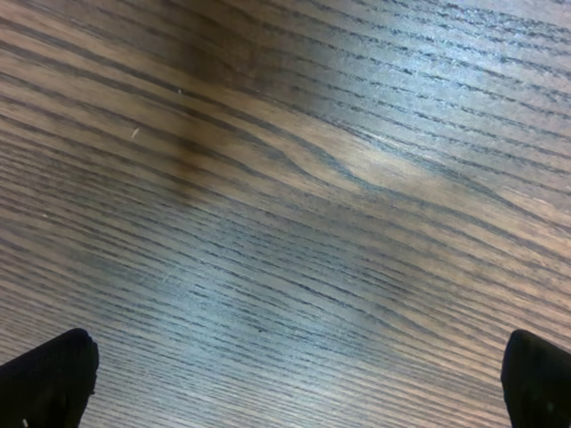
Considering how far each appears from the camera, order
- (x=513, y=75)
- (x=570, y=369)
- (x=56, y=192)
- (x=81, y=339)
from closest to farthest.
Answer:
(x=570, y=369) < (x=81, y=339) < (x=513, y=75) < (x=56, y=192)

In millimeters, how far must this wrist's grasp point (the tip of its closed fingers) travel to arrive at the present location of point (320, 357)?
61

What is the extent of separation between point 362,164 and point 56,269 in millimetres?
116

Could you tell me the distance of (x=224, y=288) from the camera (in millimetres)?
142

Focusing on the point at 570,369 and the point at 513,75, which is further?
the point at 513,75

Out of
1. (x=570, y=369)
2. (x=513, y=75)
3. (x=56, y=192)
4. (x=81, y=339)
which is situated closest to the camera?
(x=570, y=369)

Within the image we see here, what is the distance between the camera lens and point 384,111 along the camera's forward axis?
11.7cm

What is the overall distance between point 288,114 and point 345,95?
0.018 m

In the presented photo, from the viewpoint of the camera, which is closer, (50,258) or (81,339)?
(81,339)

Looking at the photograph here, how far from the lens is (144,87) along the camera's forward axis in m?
0.119

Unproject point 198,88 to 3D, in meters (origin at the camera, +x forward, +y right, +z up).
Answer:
(0.118, -0.026, 0.038)

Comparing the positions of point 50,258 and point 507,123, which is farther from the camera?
point 50,258

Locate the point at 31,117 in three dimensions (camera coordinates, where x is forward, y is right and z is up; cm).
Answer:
(12.4, -8.1, 3.1)

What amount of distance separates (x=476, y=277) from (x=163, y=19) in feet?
0.432

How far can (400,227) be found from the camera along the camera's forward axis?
0.427ft

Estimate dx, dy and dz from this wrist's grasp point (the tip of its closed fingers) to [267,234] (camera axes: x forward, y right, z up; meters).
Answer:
(0.038, -0.008, 0.027)

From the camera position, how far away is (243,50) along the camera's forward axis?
114mm

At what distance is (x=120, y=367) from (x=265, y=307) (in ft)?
0.220

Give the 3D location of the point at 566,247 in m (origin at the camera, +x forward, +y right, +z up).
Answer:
(0.129, 0.097, -0.012)

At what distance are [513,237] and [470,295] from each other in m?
0.026

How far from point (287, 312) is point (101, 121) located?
0.091 metres

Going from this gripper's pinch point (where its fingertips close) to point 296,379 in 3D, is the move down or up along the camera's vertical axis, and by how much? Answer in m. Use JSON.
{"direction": "down", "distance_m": 0.033}

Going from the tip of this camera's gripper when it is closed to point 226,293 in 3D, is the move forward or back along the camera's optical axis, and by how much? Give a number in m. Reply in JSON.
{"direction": "forward", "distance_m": 0.047}

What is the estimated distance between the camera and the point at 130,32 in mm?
113

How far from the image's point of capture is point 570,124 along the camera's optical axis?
11.6 centimetres

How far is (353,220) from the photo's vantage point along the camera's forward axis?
0.427ft

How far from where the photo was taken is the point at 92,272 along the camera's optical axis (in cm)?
14.2
